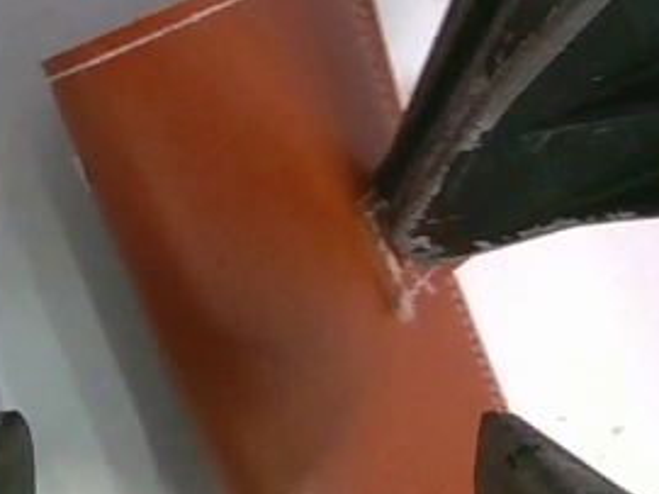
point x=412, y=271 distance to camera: 17.5 cm.
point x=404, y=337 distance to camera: 17.3 cm.
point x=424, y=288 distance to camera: 17.7 cm.
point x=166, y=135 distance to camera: 14.1 cm.
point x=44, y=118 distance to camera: 15.3 cm.
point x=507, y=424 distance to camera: 13.9 cm.
